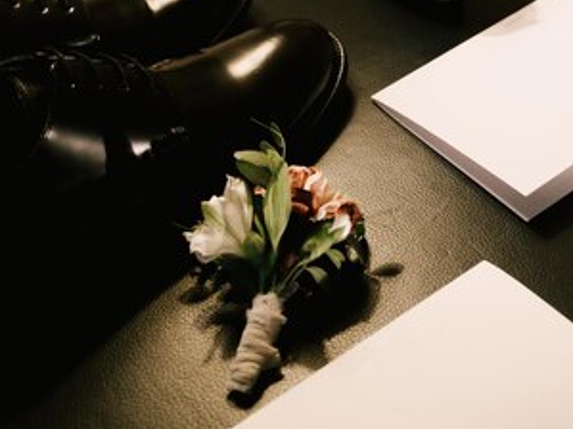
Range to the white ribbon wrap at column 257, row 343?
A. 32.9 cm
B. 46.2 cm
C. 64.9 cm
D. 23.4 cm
C

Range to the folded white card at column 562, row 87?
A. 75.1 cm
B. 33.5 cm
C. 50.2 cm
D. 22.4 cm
A

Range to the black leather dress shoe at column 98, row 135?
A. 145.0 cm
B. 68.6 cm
B

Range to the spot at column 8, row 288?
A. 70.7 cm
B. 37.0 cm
A

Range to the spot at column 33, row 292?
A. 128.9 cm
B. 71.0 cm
B

